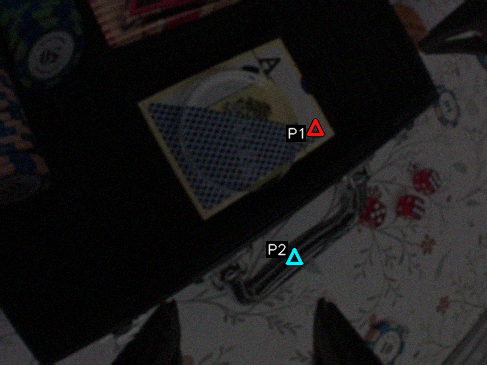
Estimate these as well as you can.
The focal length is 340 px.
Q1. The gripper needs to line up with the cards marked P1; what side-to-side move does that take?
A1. Right by 4 centimetres.

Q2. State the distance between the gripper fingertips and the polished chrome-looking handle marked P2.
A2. 10 centimetres.

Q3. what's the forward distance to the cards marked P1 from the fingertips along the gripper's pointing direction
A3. 11 centimetres.

